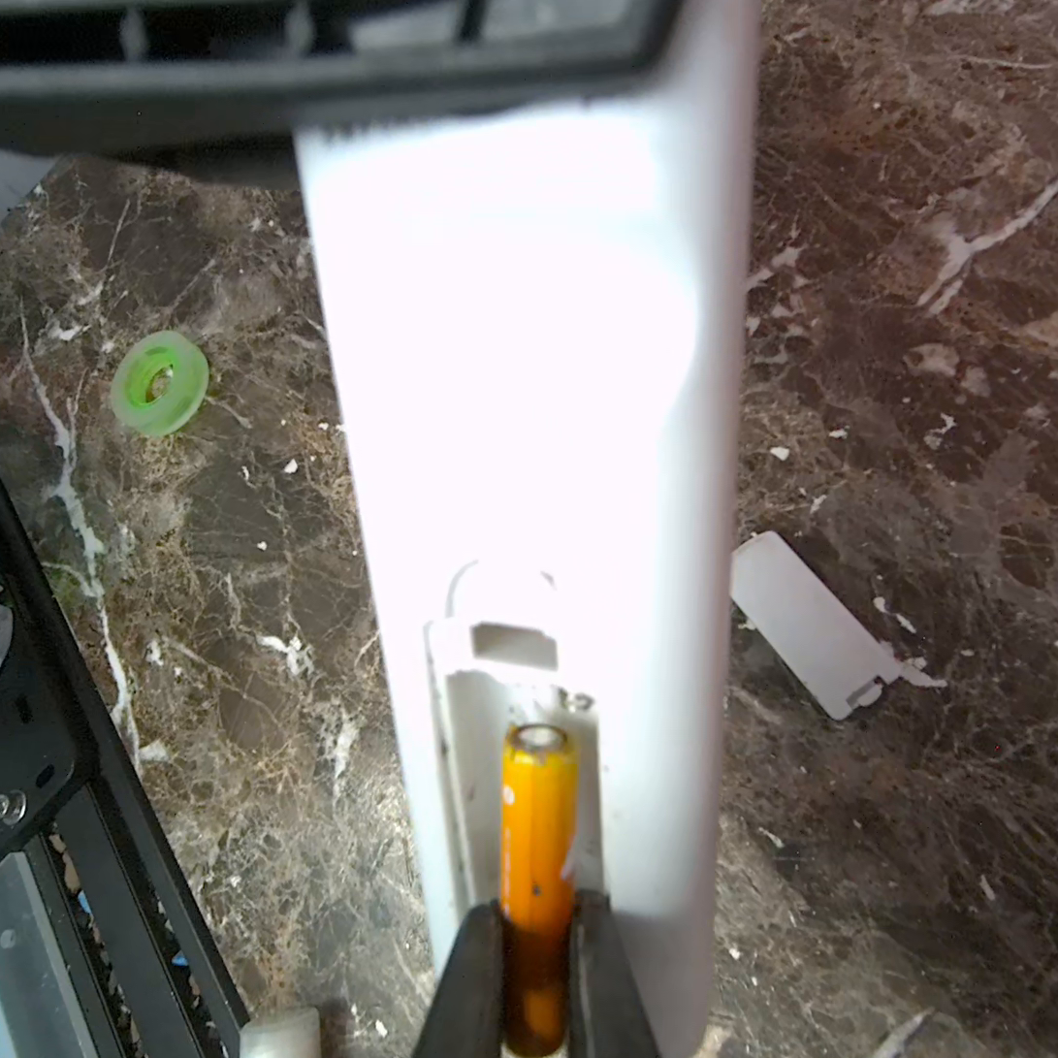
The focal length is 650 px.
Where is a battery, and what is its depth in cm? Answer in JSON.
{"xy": [539, 751], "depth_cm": 8.1}
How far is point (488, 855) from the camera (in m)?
0.100
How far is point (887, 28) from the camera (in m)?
0.270
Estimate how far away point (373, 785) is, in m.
0.249
